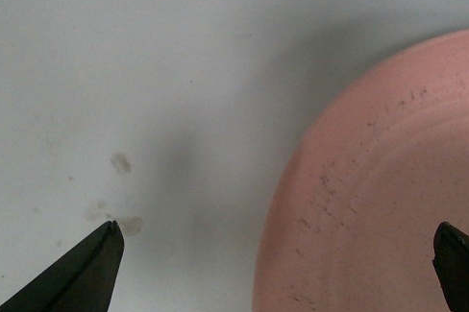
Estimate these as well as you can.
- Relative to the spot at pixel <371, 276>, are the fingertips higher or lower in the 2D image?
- The fingertips are higher in the 2D image.
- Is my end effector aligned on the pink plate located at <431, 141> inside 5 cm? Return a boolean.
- false
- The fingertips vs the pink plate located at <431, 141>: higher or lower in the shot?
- The fingertips are lower in the shot.
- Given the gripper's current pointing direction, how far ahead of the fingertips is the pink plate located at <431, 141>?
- About 69 mm, forward only.
